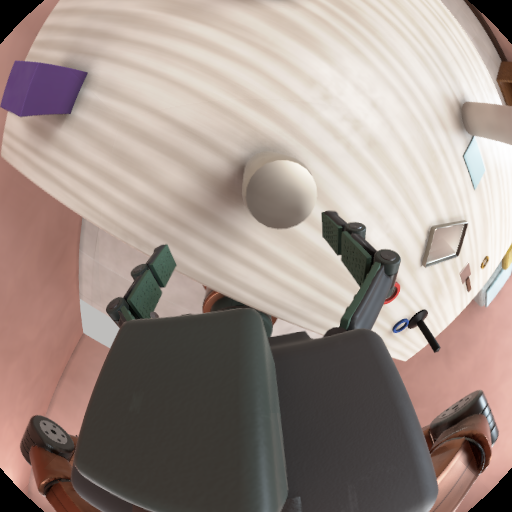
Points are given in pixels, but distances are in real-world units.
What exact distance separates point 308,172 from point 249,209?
0.214 feet

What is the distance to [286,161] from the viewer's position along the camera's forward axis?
16.2cm

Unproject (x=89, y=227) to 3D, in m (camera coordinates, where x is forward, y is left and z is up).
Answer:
(1.125, 1.247, 0.213)

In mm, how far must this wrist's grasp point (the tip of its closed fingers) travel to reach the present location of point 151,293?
88

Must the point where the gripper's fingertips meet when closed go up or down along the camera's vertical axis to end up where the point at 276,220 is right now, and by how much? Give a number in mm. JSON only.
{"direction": "up", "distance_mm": 20}

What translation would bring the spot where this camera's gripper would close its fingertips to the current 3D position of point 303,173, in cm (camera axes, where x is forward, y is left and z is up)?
(-0.4, -5.3, 6.1)

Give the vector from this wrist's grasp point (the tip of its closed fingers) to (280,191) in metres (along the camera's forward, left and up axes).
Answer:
(0.003, -0.033, 0.044)

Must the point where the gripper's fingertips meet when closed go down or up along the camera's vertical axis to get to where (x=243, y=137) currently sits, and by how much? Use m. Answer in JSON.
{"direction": "up", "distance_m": 0.169}

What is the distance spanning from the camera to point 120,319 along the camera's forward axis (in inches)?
3.95

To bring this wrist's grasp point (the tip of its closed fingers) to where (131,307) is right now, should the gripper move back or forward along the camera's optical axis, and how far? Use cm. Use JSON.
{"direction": "back", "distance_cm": 5.5}

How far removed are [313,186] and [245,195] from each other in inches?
2.53

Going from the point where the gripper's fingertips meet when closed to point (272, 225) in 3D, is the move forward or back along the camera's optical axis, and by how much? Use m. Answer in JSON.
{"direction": "forward", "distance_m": 0.023}

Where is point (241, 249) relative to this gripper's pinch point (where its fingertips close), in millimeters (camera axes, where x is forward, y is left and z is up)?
(205, 17, -2)

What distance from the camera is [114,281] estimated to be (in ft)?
4.563

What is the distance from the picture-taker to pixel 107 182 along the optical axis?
287 mm

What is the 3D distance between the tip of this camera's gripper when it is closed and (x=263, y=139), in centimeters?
19.7

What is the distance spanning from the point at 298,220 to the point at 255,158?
9.8cm

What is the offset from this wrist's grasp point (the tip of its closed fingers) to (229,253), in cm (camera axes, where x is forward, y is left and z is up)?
(20.8, 4.0, -0.9)

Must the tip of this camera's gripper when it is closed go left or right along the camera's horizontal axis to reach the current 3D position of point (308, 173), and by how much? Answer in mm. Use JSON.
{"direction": "right", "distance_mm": 58}

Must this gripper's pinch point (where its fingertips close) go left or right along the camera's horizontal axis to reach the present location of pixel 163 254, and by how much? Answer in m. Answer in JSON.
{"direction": "left", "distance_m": 0.069}
